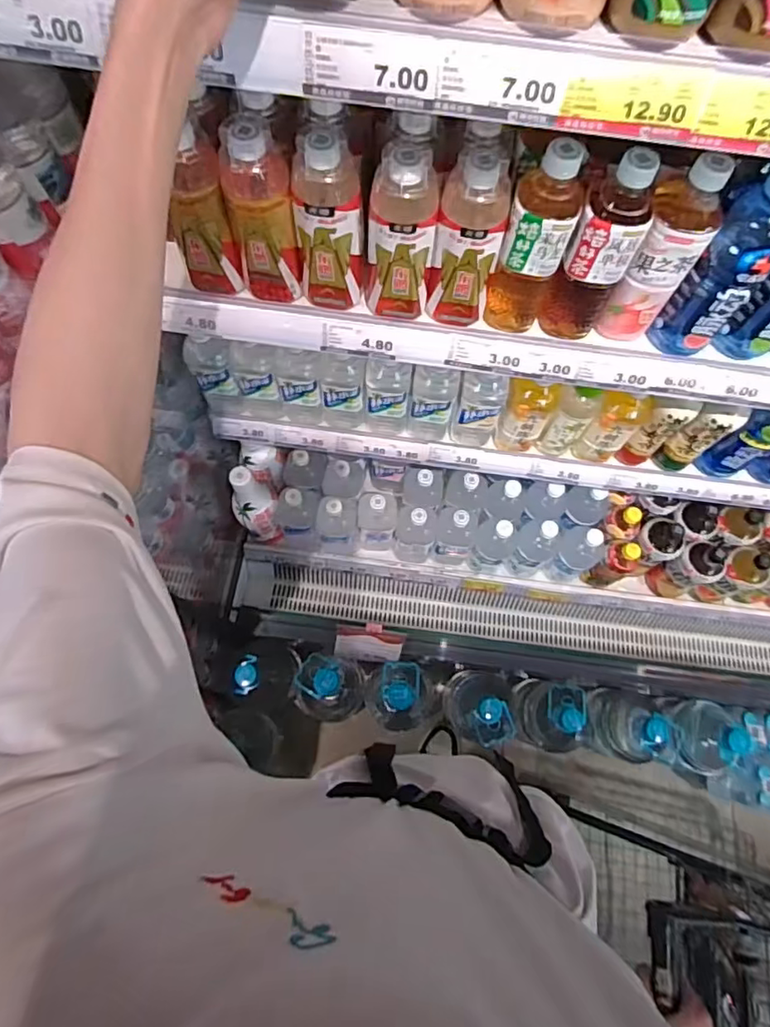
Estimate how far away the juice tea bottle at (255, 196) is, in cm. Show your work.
Opposite edges: (247, 114), (270, 302)
Actual span ≈ 19.0 cm
Span in pixels = √((270 − 247)² + (302 − 114)²) = 189 px
Focal length ≈ 550 px
Distance = focal length × actual span / span in pixels = 550 × 19.0 / 189 = 55.3 cm
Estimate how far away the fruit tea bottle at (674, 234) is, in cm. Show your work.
Opposite edges: (712, 152), (627, 341)
Actual span ≈ 20.3 cm
Span in pixels = √((712 − 627)² + (341 − 152)²) = 207 px
Distance = focal length × actual span / span in pixels = 550 × 20.3 / 207 = 53.9 cm
